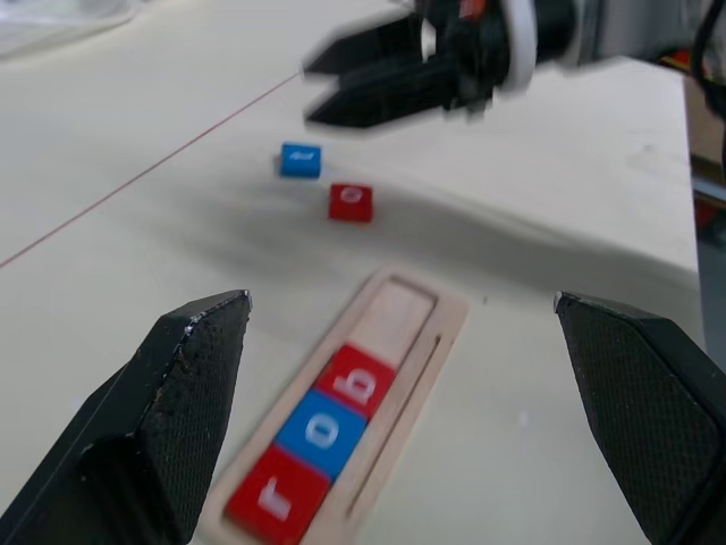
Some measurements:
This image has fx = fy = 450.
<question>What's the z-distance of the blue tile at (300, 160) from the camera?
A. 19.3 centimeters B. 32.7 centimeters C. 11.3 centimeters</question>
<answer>B</answer>
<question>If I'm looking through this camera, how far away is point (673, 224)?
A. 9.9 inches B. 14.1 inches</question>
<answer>B</answer>
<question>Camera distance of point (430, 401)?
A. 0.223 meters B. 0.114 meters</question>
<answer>A</answer>
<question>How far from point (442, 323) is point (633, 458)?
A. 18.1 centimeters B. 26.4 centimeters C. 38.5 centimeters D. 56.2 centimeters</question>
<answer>A</answer>
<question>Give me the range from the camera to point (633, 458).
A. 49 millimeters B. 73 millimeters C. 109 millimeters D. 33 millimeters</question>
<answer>B</answer>
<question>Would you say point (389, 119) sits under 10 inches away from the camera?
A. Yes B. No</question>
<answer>A</answer>
